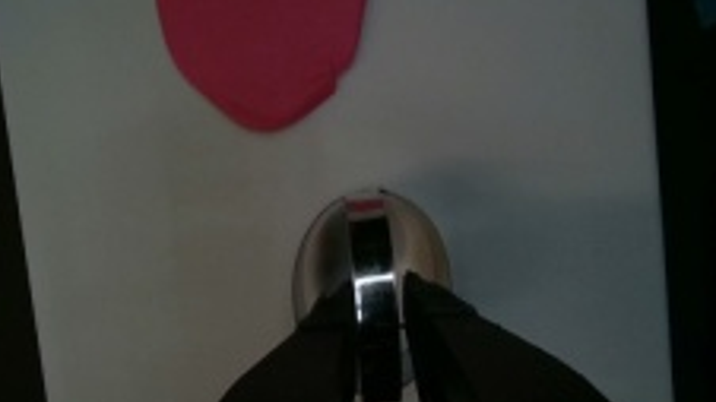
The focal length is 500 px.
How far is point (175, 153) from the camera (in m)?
0.22
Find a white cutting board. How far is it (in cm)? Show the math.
Location: (498, 80)
Endpoints: (19, 190), (652, 116)
Size in pixels = √((652 - 19)² + (190 - 116)²) = 637 px
Real size ≈ 28.1 cm
Distance from the camera = focal length · real size / size in pixels = 500 · 28.1 / 637 = 22.1 cm
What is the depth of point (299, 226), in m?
0.22
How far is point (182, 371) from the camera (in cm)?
22.5
